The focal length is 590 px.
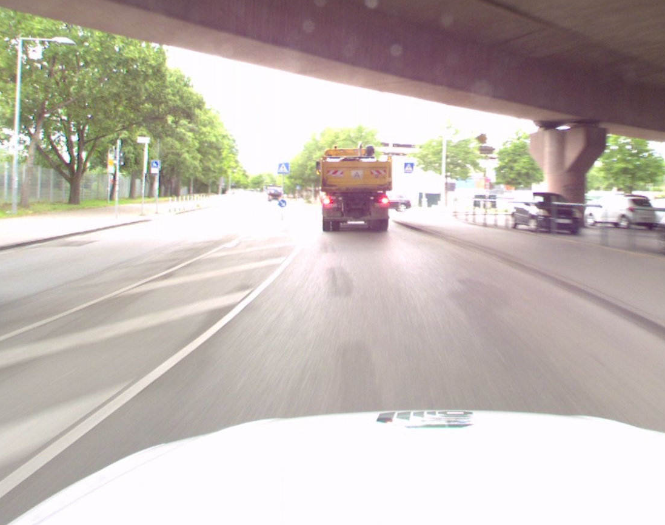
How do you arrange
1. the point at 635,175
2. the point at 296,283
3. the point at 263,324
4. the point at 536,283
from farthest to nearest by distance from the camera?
the point at 635,175 > the point at 296,283 > the point at 536,283 > the point at 263,324

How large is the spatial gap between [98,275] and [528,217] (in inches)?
559

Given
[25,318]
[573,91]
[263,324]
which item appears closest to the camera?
[263,324]

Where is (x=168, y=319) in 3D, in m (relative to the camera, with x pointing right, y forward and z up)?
(-1.91, 7.61, -0.63)

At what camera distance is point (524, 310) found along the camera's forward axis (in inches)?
279

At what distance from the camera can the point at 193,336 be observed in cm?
669

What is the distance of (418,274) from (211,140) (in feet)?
226

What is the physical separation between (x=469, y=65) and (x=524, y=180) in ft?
144

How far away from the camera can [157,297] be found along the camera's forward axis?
9258mm

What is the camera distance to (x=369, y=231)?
868 inches

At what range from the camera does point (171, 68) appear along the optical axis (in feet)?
129

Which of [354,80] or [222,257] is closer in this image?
[222,257]

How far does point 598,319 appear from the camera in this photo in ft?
21.2

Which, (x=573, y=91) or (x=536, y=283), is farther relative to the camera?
(x=573, y=91)

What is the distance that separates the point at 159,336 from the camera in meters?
6.77

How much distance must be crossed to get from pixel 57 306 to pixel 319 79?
15.3m

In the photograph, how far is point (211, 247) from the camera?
53.9 feet

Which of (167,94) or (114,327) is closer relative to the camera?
(114,327)

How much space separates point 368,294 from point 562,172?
20362 millimetres

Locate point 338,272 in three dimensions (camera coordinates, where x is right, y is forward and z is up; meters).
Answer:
(0.18, 11.19, -0.14)

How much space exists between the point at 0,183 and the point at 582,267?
2979 centimetres

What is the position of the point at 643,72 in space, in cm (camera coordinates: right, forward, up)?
(1370, 2341, 815)

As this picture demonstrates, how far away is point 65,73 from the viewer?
109 ft
